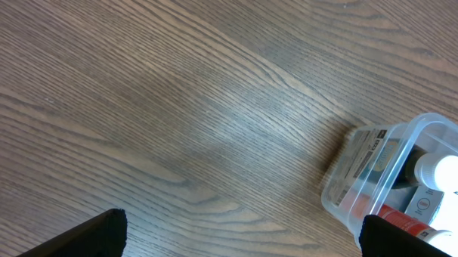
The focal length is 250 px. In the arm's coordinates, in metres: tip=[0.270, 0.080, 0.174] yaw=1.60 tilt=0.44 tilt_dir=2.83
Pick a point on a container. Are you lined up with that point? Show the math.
Container: pixel (360, 178)
Where the gripper would land: (215, 160)
Gap right in the image ≈ 0.133 m
Gap up in the image ≈ -0.009 m
Image right, in the arm's axes = (cos(yaw), sin(yaw)) = (cos(1.60), sin(1.60)) = (-0.029, 1.000)
Image up, in the arm's axes = (-sin(yaw), cos(yaw)) = (-1.000, -0.029)
Move = gap right × image right + gap up × image up = 0.133 × (-0.029, 1.000) + (-0.009) × (-1.000, -0.029) = (0.005, 0.133) m
Target = tip + move = (0.270, 0.080) + (0.005, 0.133) = (0.275, 0.213) m
Distance to move = √(0.005² + 0.133²) = 0.133 m
Lined up (within 0.02 m)? 0.133 ≥ 0.02, so no
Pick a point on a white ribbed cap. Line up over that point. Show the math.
White ribbed cap: pixel (440, 169)
Where the gripper would land: (215, 160)
Gap right in the image ≈ 0.166 m
Gap up in the image ≈ 0.007 m (as if seen from straight overhead; perspective puts the point's pixel below the landing spot)
Image right, in the arm's axes = (cos(yaw), sin(yaw)) = (cos(1.60), sin(1.60)) = (-0.029, 1.000)
Image up, in the arm's axes = (-sin(yaw), cos(yaw)) = (-1.000, -0.029)
Move = gap right × image right + gap up × image up = 0.166 × (-0.029, 1.000) + 0.007 × (-1.000, -0.029) = (-0.012, 0.166) m
Target = tip + move = (0.270, 0.080) + (-0.012, 0.166) = (0.258, 0.246) m
Distance to move = √((-0.012)² + 0.166²) = 0.166 m
Lined up before moving (within 0.02 m)? 0.166 ≥ 0.02, so no
